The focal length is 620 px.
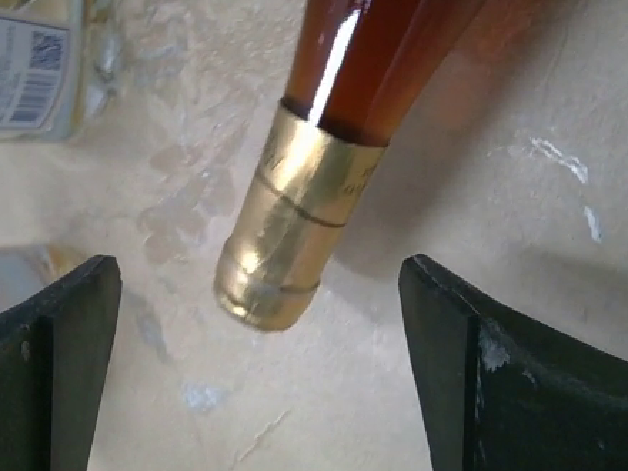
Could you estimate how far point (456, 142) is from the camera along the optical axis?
18.3cm

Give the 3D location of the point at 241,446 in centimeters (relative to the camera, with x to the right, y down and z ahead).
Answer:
(-2.8, 8.1, 24.1)

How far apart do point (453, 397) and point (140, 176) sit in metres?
0.18

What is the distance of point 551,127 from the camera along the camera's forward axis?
0.17 metres

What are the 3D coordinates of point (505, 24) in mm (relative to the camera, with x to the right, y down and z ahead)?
(52, -58, 171)

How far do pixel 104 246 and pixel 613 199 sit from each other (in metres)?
0.21

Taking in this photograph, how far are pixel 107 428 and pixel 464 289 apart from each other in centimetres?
22.2

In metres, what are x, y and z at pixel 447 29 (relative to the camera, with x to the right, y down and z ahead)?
(0.030, -0.047, 0.141)

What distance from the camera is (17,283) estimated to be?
0.843ft

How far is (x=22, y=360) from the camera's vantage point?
0.288ft

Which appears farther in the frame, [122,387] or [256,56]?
[122,387]

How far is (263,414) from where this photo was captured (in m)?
0.23

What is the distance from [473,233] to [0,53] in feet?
0.57

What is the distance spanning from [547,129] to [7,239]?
0.902 feet

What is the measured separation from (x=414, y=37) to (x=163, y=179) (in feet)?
0.47

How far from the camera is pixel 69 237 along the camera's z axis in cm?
29.0

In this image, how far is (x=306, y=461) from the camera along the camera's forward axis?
0.22 m

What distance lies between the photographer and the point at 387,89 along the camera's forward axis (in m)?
0.14

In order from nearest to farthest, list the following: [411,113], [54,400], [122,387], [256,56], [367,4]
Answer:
[54,400] < [367,4] < [411,113] < [256,56] < [122,387]

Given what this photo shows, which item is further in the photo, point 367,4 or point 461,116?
point 461,116

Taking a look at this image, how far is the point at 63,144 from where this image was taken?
0.29 meters

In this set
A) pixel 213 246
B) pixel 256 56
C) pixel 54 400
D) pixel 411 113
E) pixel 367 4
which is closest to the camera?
pixel 54 400

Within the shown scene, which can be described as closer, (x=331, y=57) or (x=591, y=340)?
(x=331, y=57)
